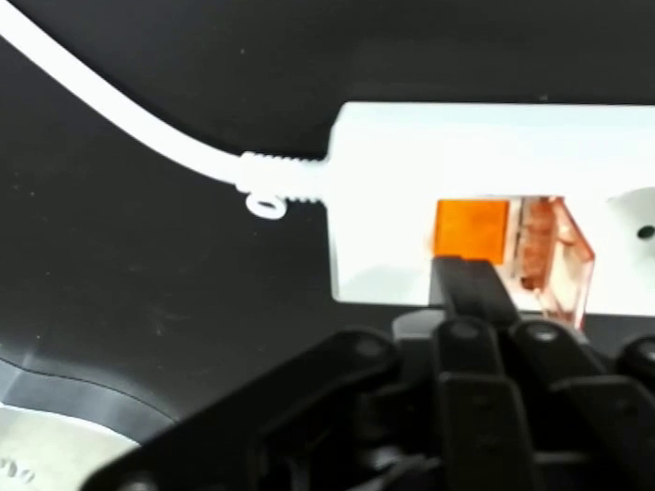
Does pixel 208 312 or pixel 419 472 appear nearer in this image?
pixel 419 472

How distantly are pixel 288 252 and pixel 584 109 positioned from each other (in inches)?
4.29

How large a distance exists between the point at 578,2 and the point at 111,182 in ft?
0.519

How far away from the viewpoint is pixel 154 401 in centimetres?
30.1

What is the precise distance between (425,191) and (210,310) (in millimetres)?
116

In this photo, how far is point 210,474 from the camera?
0.297 ft

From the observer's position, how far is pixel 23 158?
0.773 ft

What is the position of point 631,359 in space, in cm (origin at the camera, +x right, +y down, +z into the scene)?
(5.3, 2.0, 11.9)

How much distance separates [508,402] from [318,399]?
0.093ft

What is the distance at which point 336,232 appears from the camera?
195mm

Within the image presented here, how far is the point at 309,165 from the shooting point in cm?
20.8

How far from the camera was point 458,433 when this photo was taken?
0.302ft

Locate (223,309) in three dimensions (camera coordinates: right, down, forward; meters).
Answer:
(-0.040, 0.024, 0.266)

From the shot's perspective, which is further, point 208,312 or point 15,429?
point 15,429

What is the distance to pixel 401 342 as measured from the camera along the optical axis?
0.133 meters

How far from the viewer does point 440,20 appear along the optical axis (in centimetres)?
19.2

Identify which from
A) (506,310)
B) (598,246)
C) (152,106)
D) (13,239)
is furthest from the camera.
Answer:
(13,239)

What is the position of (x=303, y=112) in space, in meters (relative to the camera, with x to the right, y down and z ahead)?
(-0.008, -0.042, 0.213)

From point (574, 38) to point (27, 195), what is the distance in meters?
0.188

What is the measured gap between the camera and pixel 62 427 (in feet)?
0.942

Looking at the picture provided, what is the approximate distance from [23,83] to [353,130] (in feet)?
0.355

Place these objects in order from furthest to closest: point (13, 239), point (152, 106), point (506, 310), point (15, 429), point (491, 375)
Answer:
point (15, 429)
point (13, 239)
point (152, 106)
point (506, 310)
point (491, 375)

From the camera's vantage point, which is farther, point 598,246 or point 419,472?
point 598,246
